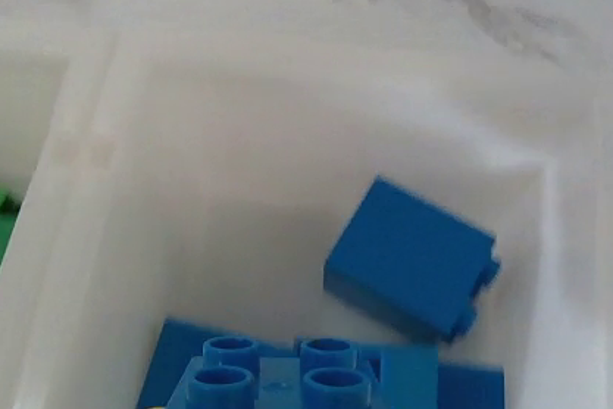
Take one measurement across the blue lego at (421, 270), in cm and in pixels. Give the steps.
Physical span ≈ 3.9 cm
Opposite edges: (345, 231), (474, 298)
Span in the image = √((474 - 345)² + (298 - 231)²) = 145 px
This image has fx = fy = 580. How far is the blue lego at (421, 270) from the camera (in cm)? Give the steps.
Distance = focal length · physical span / span in the image = 580 · 3.9 / 145 = 15.6 cm
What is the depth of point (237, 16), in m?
0.24
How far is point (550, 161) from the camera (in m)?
0.14
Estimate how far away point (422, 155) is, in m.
0.16
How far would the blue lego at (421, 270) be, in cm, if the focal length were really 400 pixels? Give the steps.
Distance = focal length · physical span / span in the image = 400 · 3.9 / 145 = 10.8 cm
